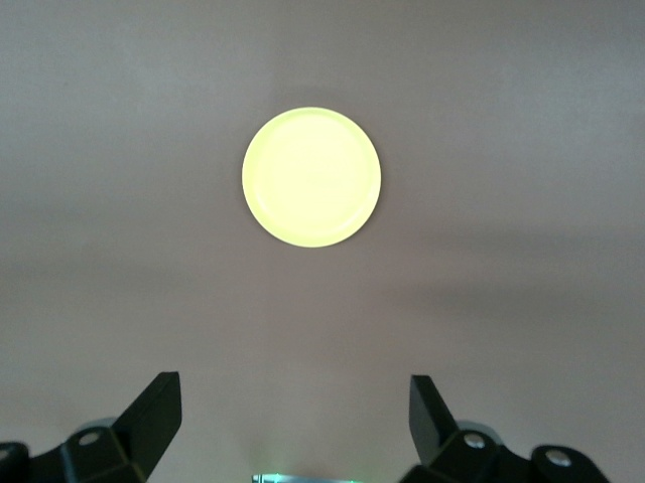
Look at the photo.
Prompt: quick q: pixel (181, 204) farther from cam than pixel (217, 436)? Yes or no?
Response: no

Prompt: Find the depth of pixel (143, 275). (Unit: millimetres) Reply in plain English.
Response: Pixel (143, 275) sits 586 mm from the camera.

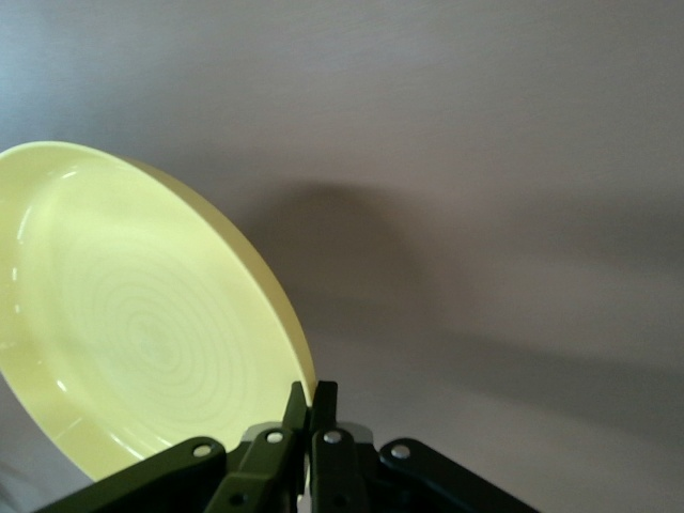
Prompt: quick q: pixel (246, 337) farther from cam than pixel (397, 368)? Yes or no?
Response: no

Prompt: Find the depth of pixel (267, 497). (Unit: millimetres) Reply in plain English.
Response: Pixel (267, 497) sits 88 mm from the camera.

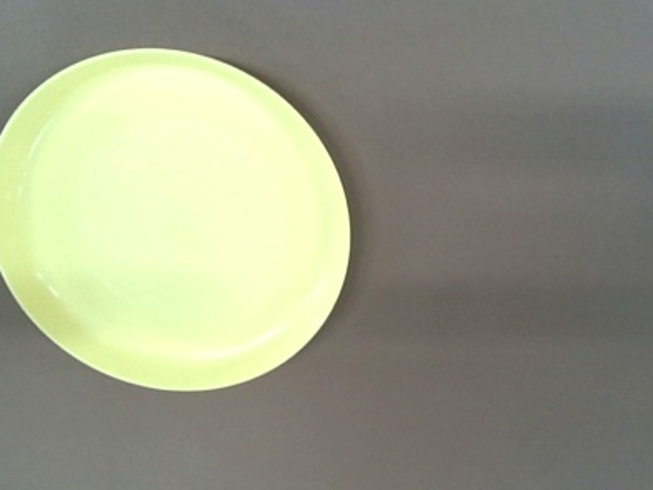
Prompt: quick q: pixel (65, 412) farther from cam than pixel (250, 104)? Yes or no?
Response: yes

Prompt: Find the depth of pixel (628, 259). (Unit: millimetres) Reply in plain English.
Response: Pixel (628, 259) sits 363 mm from the camera.

